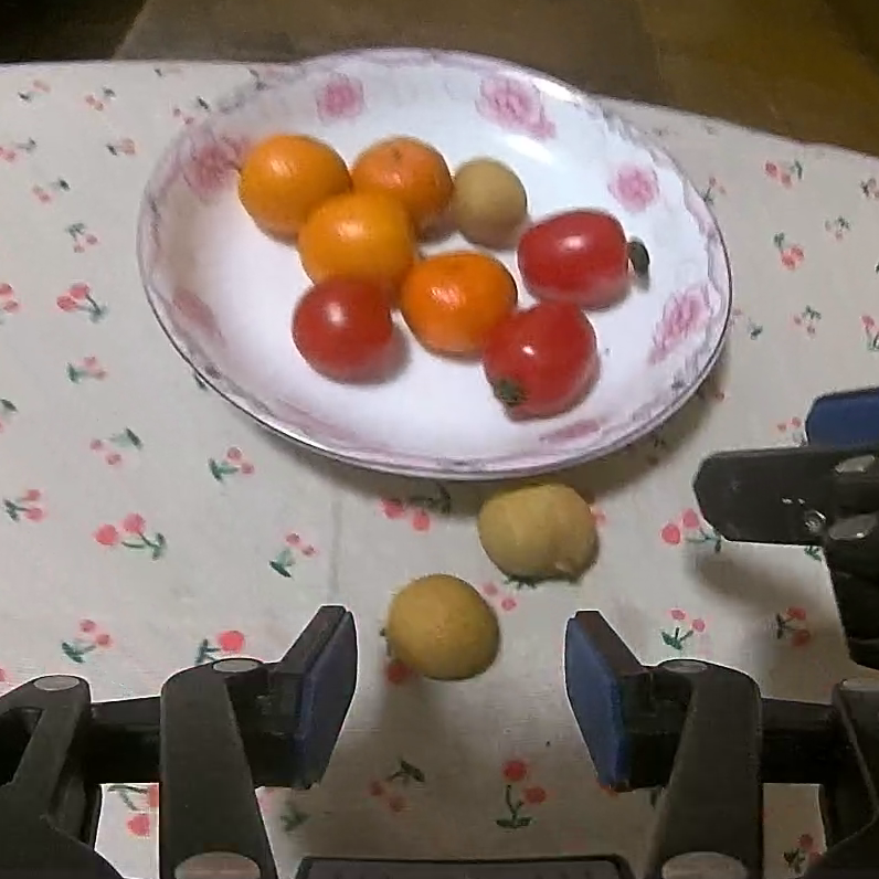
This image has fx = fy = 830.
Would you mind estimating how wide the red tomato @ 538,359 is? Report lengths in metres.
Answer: Approximately 0.034 metres.
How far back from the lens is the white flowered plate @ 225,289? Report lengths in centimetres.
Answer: Approximately 24.4 centimetres.
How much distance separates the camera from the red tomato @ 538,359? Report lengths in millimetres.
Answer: Approximately 229 millimetres.
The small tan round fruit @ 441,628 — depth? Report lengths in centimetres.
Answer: Approximately 19.4 centimetres.
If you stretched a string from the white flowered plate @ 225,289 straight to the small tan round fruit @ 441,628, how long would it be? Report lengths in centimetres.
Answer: Approximately 12.4 centimetres.
